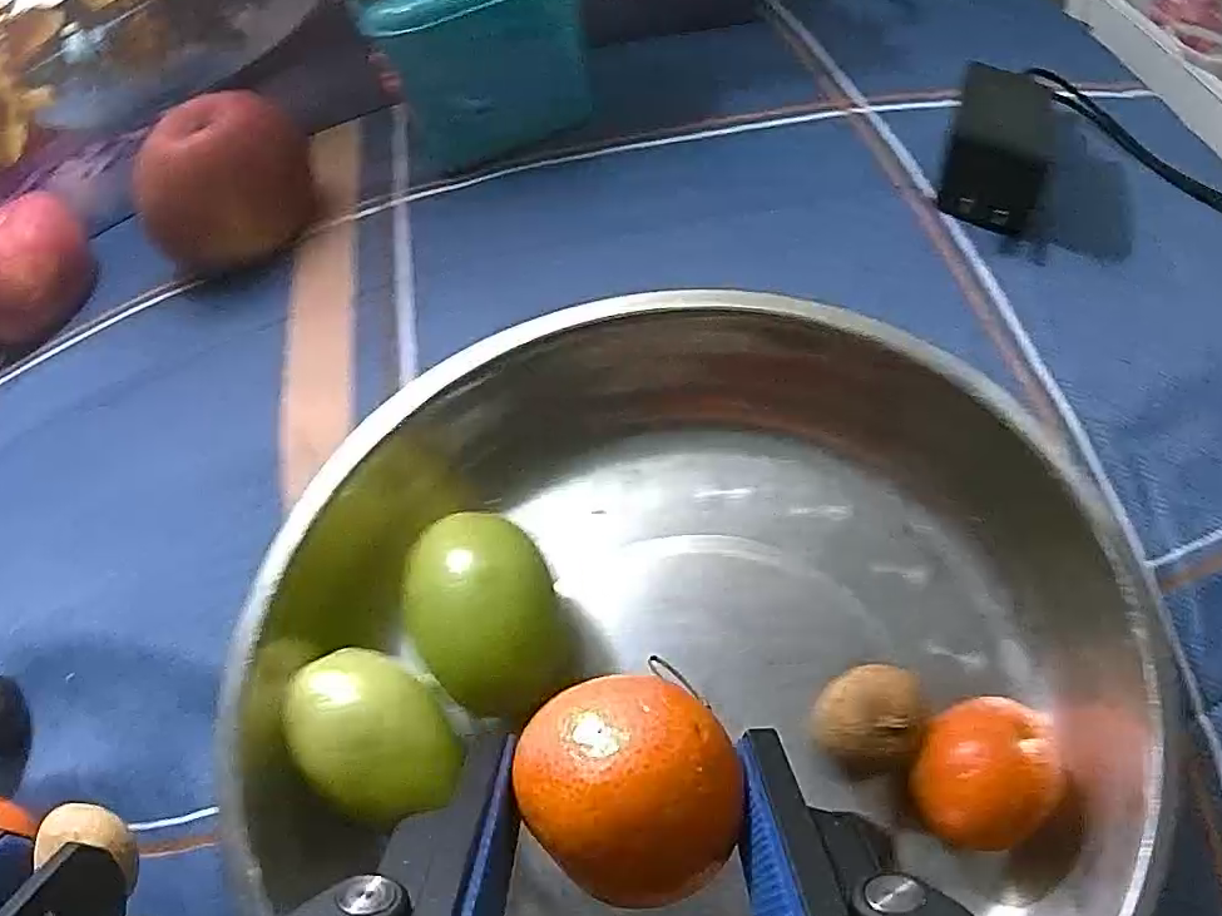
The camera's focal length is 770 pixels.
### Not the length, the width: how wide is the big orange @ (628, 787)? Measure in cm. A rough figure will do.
Just about 3cm.

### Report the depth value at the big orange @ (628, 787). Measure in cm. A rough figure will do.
Maybe 10cm.

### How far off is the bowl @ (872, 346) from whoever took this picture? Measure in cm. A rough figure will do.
Looks like 19cm.

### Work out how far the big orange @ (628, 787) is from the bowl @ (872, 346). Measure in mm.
Close to 140mm.

